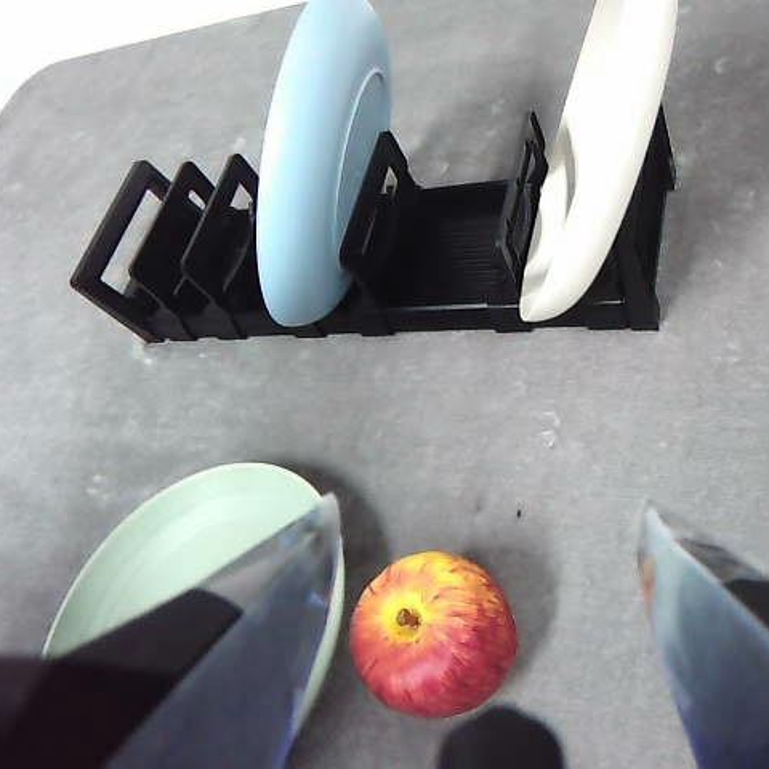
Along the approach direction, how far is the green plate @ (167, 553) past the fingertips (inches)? about 10.7 inches
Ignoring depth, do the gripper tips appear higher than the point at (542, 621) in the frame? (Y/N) Y
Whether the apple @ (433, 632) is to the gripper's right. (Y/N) N
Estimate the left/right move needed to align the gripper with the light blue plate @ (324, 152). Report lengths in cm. left 8.0 centimeters
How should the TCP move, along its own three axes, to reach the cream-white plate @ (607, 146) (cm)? right 4.7 centimeters, then up 5.6 centimeters, then forward 18.4 centimeters
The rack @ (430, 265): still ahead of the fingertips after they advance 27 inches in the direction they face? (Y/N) N
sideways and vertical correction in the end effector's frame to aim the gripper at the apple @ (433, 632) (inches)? left 0.9 inches, then down 5.4 inches
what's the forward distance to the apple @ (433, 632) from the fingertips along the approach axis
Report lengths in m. about 0.132 meters
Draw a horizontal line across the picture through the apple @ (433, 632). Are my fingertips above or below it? above
